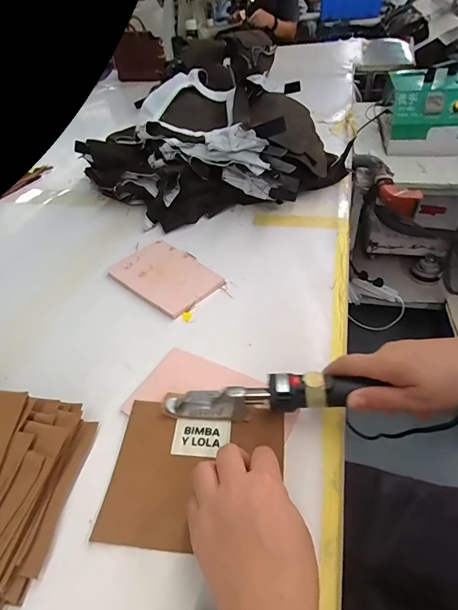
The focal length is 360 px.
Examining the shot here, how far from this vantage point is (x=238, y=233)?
25.94 inches

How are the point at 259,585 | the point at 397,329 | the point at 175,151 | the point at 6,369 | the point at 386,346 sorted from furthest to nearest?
the point at 397,329 → the point at 175,151 → the point at 6,369 → the point at 386,346 → the point at 259,585

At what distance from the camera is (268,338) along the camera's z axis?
0.474 metres

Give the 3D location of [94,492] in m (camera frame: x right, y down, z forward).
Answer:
(-0.132, 0.184, 0.349)

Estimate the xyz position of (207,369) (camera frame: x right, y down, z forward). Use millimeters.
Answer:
(-27, 79, 436)

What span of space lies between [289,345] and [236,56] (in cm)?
139.6

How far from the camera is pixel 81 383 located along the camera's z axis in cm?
44.0

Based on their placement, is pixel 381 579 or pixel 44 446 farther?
pixel 381 579

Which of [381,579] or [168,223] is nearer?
[381,579]

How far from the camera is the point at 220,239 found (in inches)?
24.94

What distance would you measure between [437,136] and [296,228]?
795 mm

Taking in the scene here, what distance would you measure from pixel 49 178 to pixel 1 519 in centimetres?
92.6

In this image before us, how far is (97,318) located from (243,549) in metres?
0.386

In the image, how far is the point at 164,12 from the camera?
1.987 metres

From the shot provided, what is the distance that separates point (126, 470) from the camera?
14.22 inches

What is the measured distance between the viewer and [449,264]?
4.625 ft

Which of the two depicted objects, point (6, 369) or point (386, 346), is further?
point (6, 369)

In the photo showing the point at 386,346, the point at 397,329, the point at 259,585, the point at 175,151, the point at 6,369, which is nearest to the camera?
the point at 259,585

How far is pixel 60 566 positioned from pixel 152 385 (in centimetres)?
18.4

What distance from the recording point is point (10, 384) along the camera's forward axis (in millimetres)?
446

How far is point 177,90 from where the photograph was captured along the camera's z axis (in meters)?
0.778

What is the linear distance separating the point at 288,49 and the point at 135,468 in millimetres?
1850

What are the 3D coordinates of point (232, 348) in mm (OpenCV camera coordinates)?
(5, 56, 461)
